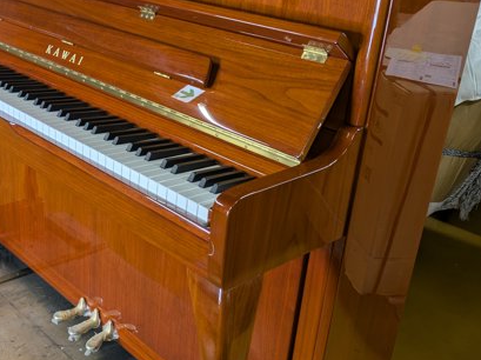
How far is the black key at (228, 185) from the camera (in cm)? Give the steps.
Edges: (209, 191), (246, 175)
Physical size ≈ 6.2 cm
Size in the image = √((246 − 209)² + (191 − 175)²) = 40 px
Focal length ≈ 610 px
Depth = focal length × physical size ÷ size in the image = 610 × 6.2 ÷ 40 = 94.5 cm
